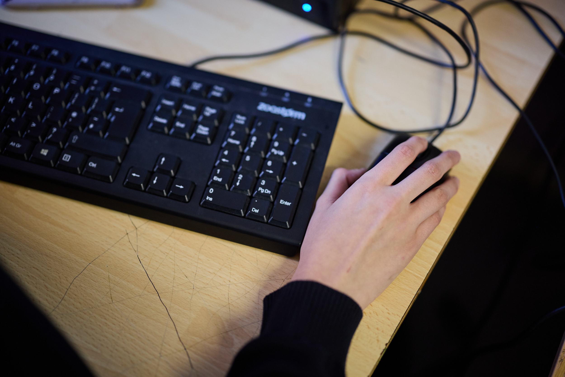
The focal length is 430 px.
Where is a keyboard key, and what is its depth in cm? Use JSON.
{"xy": [97, 146], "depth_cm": 37.6}
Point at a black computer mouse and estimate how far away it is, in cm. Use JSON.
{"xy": [414, 164], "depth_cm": 37.0}
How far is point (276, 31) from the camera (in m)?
0.484
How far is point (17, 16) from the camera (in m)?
0.480
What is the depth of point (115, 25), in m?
0.483
